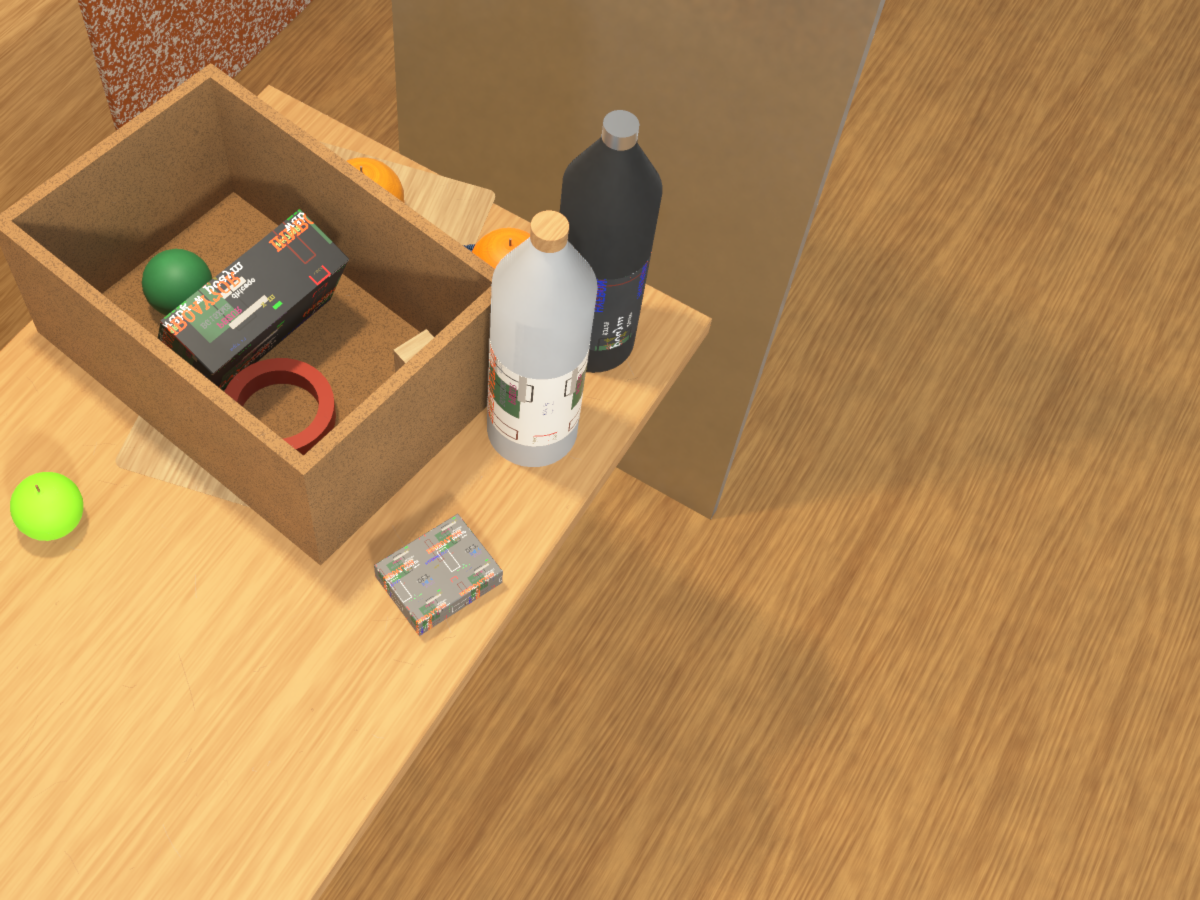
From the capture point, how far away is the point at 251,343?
1333mm

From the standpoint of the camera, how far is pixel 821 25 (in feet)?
4.81

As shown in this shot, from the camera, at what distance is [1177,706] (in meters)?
2.25

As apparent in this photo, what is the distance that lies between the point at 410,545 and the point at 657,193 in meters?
0.38

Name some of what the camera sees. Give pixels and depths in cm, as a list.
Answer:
- bottle (539, 345): 121.9 cm

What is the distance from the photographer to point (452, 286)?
134.8 centimetres

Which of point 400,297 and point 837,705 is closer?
point 400,297

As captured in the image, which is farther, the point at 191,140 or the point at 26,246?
the point at 191,140

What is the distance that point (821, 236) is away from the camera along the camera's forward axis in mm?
2657

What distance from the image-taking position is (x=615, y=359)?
1.45 metres

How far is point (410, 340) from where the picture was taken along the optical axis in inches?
55.43

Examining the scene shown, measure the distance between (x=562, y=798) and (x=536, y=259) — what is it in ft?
3.74

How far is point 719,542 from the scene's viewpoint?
2329mm

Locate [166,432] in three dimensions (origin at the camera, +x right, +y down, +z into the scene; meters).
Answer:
(-0.404, -0.016, 1.367)

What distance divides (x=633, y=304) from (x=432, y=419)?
0.718 feet

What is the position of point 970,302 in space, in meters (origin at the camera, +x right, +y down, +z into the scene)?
(0.660, -0.263, 2.610)

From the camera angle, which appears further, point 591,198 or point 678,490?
point 678,490

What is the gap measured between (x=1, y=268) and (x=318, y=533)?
804 millimetres
